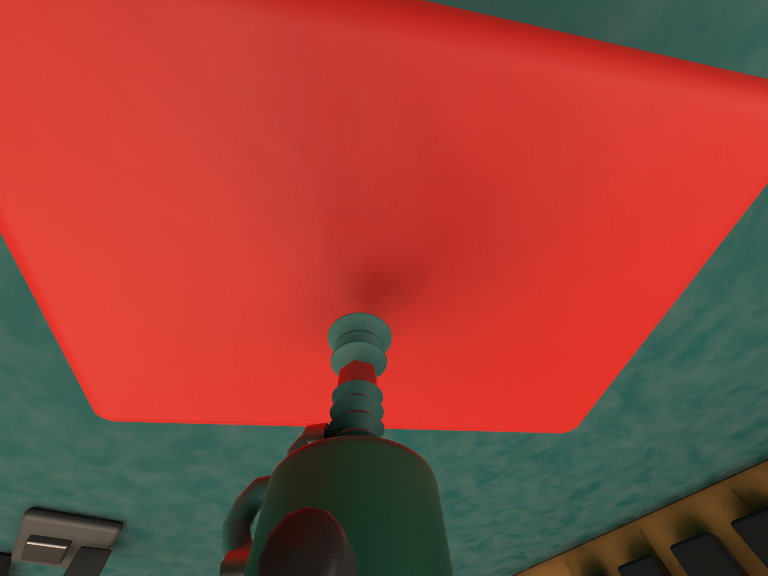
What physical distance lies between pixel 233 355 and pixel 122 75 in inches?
4.65

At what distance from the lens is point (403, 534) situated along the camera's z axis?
0.174 feet

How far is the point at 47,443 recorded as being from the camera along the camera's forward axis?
0.428 meters

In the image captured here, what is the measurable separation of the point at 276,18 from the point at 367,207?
0.062 m

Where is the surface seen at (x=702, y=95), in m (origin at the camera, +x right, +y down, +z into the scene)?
(0.114, -0.069, 0.112)

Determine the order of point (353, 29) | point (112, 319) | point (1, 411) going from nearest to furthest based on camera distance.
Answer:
1. point (353, 29)
2. point (112, 319)
3. point (1, 411)

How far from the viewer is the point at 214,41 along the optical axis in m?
0.093

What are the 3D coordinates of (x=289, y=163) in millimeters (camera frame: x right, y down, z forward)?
(-34, -45, 113)

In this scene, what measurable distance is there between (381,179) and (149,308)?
0.118 m

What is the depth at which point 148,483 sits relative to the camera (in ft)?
1.636

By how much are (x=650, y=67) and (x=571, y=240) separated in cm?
6.3

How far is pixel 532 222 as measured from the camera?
132 mm

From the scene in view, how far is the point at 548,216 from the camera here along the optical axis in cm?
13.1

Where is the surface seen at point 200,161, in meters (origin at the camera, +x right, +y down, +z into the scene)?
(-0.065, -0.045, 0.110)

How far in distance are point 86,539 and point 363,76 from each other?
0.845 metres

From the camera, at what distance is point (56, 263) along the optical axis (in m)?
0.127

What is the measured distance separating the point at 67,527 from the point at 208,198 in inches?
29.33

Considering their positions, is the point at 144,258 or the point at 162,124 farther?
the point at 144,258

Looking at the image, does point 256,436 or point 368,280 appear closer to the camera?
point 368,280

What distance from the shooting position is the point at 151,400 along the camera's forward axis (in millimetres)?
173

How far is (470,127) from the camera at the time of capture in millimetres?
111

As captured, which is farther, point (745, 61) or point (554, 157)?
point (745, 61)

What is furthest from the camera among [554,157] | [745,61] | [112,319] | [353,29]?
[745,61]
